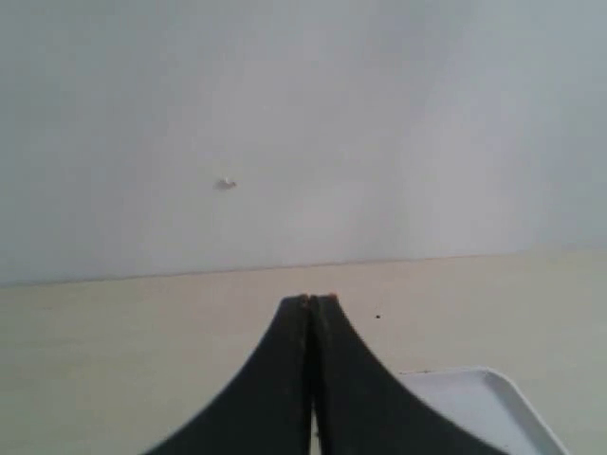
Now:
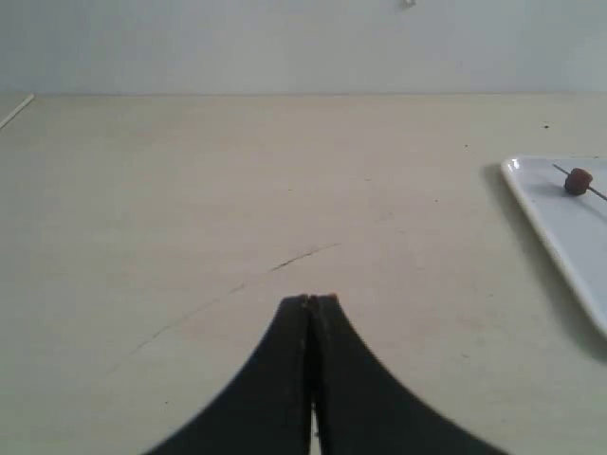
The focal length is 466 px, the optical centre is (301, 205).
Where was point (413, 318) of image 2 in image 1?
out of view
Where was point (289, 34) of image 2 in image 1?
[85, 221]
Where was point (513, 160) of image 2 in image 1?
hidden
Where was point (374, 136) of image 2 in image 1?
[185, 351]
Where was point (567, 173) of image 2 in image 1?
hidden
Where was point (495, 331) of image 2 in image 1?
out of view
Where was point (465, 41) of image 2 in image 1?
[288, 222]
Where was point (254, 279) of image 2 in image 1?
out of view
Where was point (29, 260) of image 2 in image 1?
out of view
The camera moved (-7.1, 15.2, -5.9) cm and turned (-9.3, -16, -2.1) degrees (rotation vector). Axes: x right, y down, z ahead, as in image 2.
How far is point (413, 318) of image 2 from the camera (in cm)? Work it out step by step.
Match in image 1: out of view, so can't triangulate
Depth by eye ≈ 33.6 cm
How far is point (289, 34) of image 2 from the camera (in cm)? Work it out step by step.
Match in image 1: (85, 221)
Lens distortion: small
Corrected for the turn = (85, 221) rotated by (9.3, 16, 2.1) degrees = (228, 141)
Shift in y = 141 − 34 = 107 px
Pixels from centre = 141 − 205 = -64 px
Depth = (focal length × move down − pixels from centre × move ahead) ÷ shift = (466 × 15.2 − (-64) × (-5.9)) ÷ 107 = (7083.2 − 377.6) ÷ 107 = 6705.6 ÷ 107 = 62.7 cm
